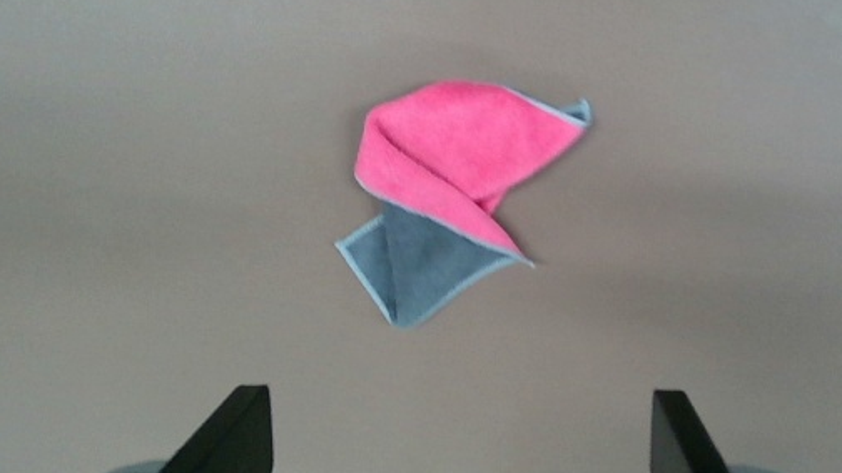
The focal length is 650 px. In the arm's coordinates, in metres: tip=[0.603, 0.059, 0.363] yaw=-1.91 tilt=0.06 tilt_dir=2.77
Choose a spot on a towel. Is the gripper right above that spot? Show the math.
Towel: at (453, 191)
Spot straight below the gripper: (493, 165)
Gap right in the image ~ -0.031 m
Gap up in the image ~ -0.020 m
Image right, in the arm's axes = (cos(yaw), sin(yaw)) = (cos(-1.91), sin(-1.91)) = (-0.333, -0.943)
Image up, in the arm's axes = (-sin(yaw), cos(yaw)) = (0.943, -0.333)
Move = gap right * image right + gap up * image up = -0.031 * (-0.333, -0.943) + (-0.020) * (0.943, -0.333) = (-0.009, 0.036) m
Target = tip + move = (0.603, 0.059) + (-0.009, 0.036) = (0.594, 0.095) m
Length of the move = sqrt((-0.009)**2 + 0.036**2) = 0.037 m
Lined up (within 0.02 m)? 0.037 >= 0.02, so no
